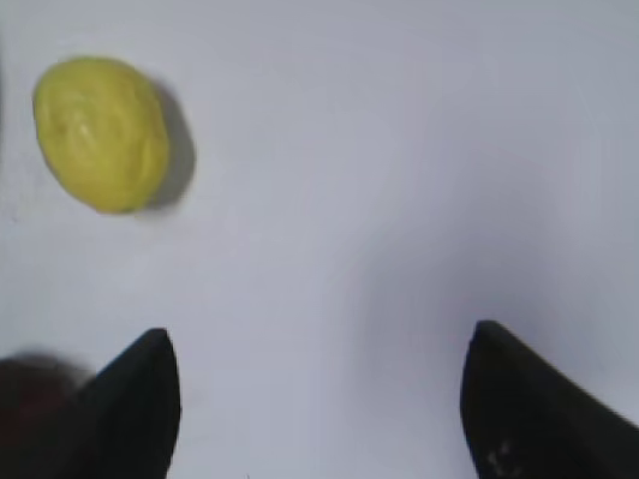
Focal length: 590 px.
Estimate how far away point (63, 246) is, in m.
0.345
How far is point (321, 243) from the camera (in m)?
0.352
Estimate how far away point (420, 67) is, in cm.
34.3
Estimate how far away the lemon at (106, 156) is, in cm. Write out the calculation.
True size ≈ 7.8 cm
Edge pixels: (85, 56), (119, 213)
Apparent size = sqrt((119 - 85)^2 + (213 - 56)^2) = 161 px
Depth = focal length * true size / apparent size = 590 * 7.8 / 161 = 28.6 cm
